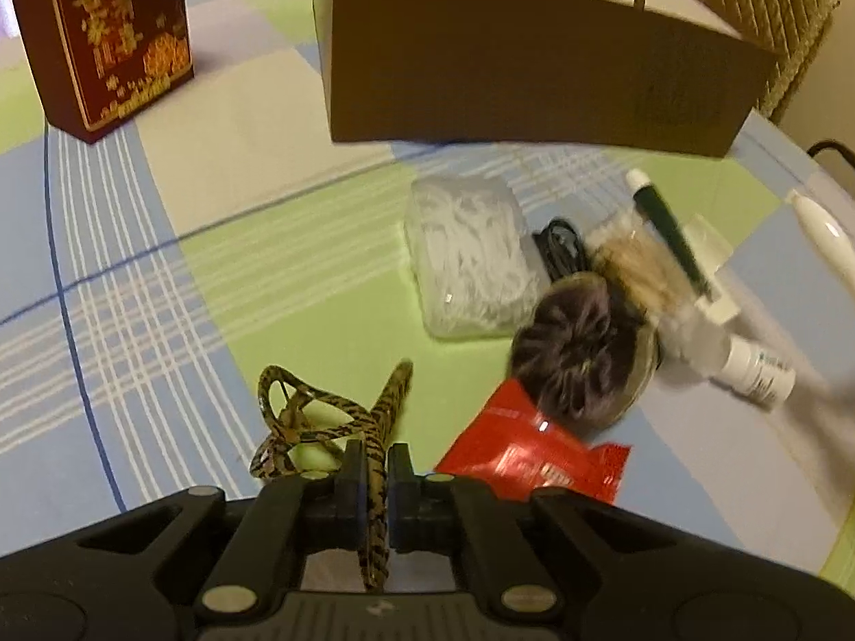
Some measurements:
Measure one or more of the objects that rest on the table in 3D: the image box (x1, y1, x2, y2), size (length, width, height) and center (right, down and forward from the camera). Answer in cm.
- gray velvet scrunchie: [510, 273, 658, 433], [6.5, 5.3, 5.0], [6.3, 1.6, 21.2] cm

